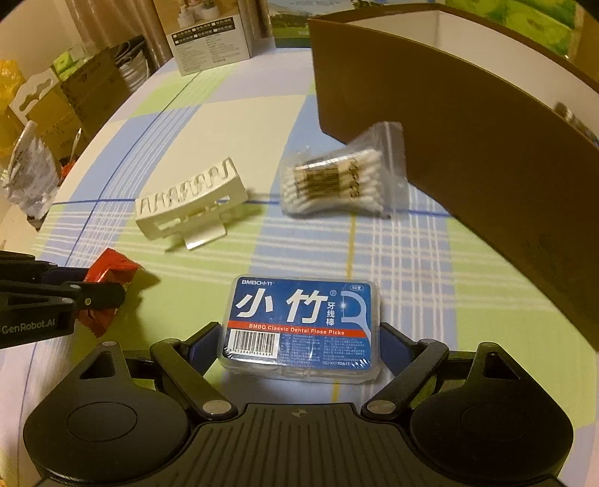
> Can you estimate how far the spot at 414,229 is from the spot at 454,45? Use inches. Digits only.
12.0
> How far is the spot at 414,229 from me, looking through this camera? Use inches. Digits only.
7.9
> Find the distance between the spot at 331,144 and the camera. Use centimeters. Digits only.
25.3
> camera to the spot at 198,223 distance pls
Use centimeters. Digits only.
21.0
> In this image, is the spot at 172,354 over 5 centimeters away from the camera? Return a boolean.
True
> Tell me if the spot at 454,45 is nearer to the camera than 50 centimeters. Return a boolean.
True
